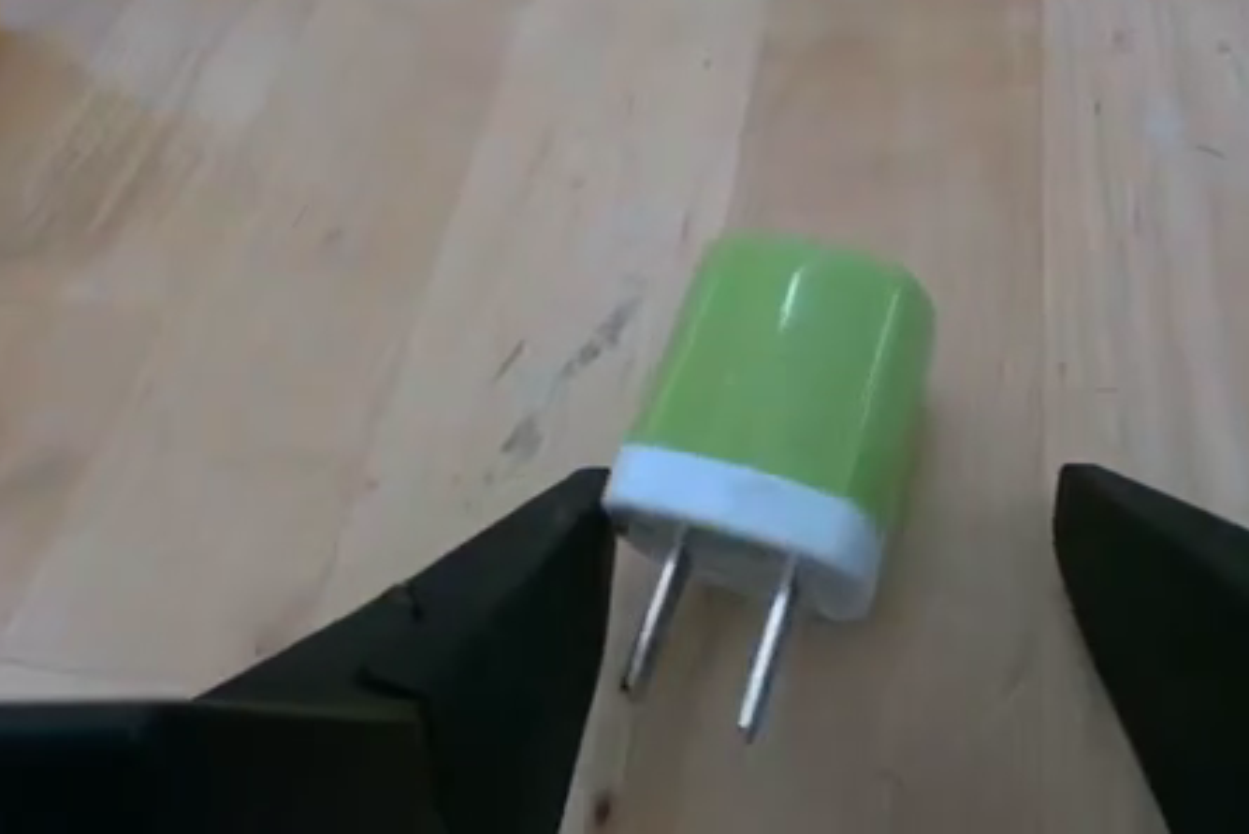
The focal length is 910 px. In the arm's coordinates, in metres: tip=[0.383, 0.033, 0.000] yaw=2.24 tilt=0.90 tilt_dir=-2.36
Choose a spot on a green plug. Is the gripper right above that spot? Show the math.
Green plug: pixel (776, 411)
Going straight down, the gripper lands at: (832, 497)
Error right in the image: about -0.003 m
Error up in the image: about -0.001 m
Image right, in the arm's axes = (cos(yaw), sin(yaw)) = (cos(2.24), sin(2.24)) = (-0.620, 0.784)
Image up, in the arm's axes = (-sin(yaw), cos(yaw)) = (-0.784, -0.620)
Move = error right * image right + error up * image up = -0.003 * (-0.620, 0.784) + (-0.001) * (-0.784, -0.620) = (0.003, -0.002) m
New position = tip + move = (0.383, 0.033) + (0.003, -0.002) = (0.386, 0.031) m
Length of the move = sqrt(0.003^2 + (-0.002)^2) = 0.004 m
Lined up (within 0.02 m)? 0.004 < 0.02, so yes
